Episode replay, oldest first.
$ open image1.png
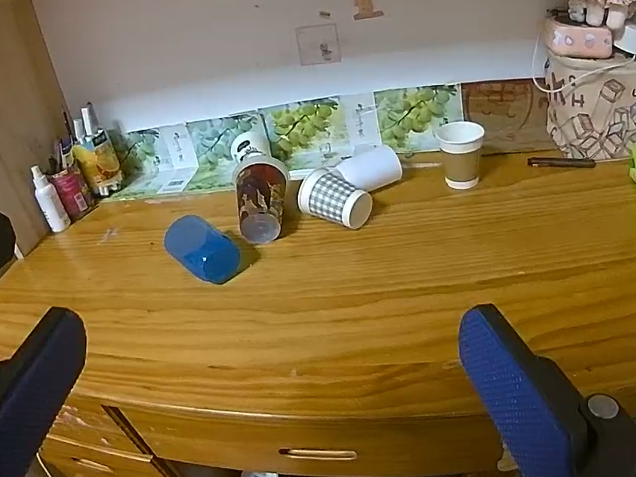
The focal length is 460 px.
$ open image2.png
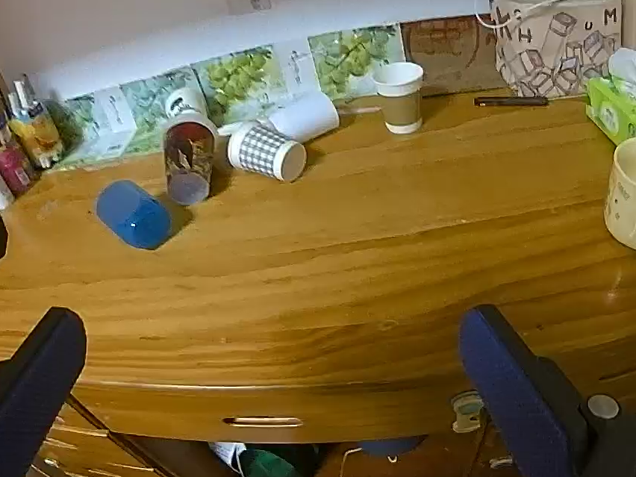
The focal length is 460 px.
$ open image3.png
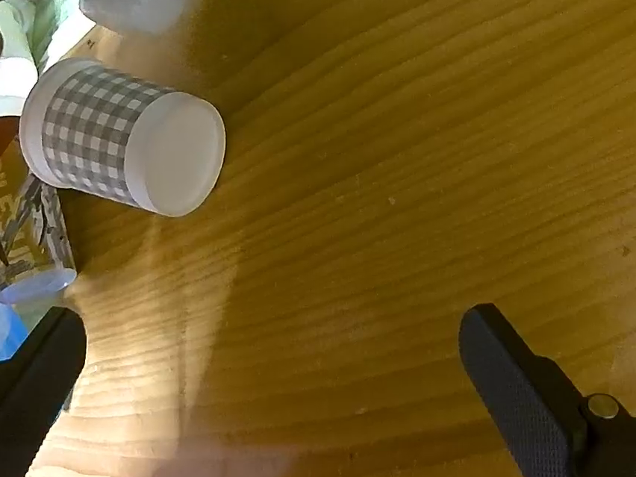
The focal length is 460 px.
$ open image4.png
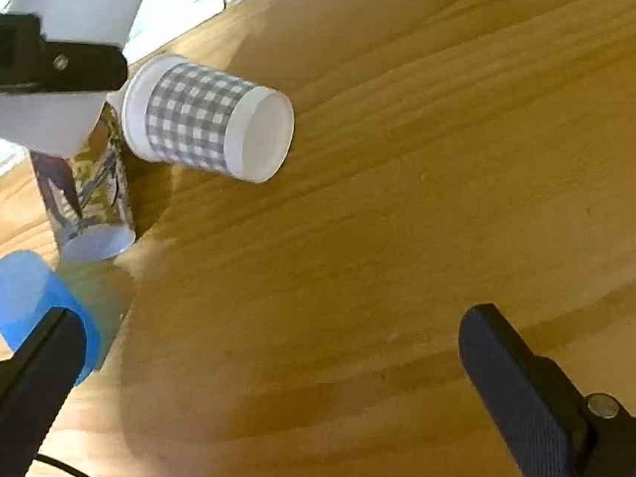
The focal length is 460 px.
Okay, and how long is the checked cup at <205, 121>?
Around 106 mm
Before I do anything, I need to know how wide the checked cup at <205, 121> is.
Around 58 mm
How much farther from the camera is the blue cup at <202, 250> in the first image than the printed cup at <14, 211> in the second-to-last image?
335 mm
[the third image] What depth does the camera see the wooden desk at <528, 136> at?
Around 144 mm
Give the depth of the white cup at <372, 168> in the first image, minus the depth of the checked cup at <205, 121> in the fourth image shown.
430 mm
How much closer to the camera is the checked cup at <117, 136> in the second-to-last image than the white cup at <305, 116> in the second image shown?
470 mm
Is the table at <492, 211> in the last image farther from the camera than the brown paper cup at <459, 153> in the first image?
No
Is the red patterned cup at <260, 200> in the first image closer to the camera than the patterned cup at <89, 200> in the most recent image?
No
